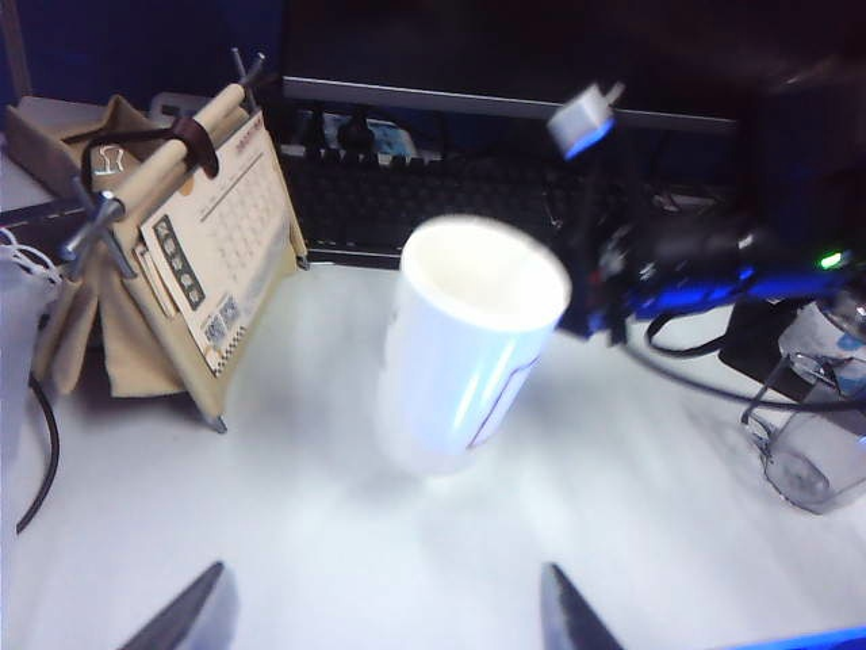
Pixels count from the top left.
Align with the white ceramic cup: left or right? right
Forward gap along the gripper's axis between gripper tips and the white ceramic cup in centimetres? roughly 16.6 centimeters
